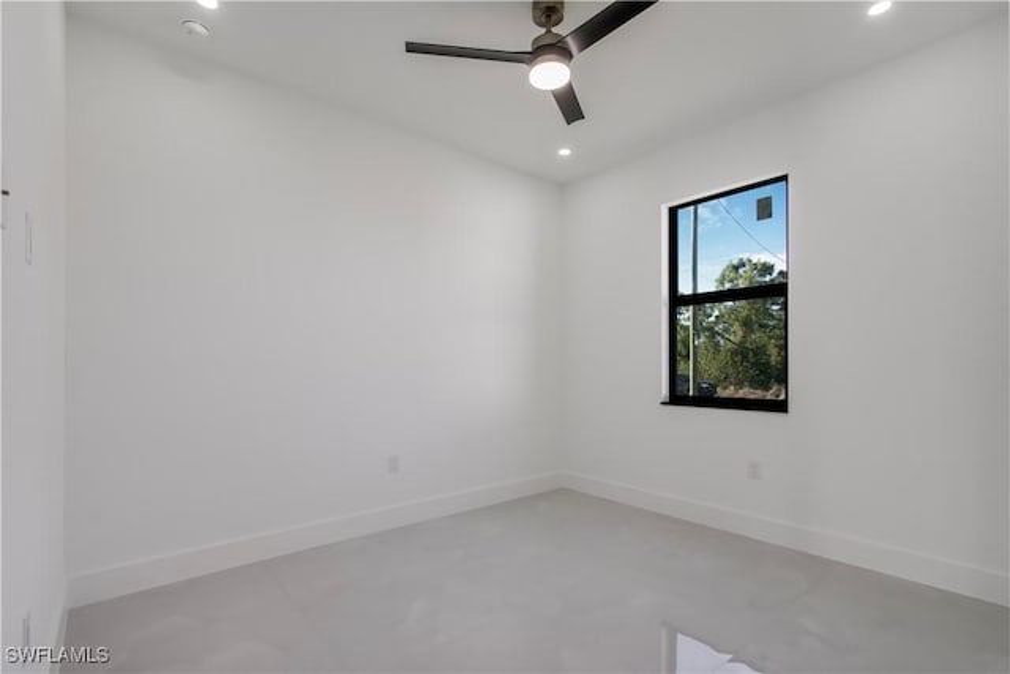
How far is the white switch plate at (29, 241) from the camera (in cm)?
152.4
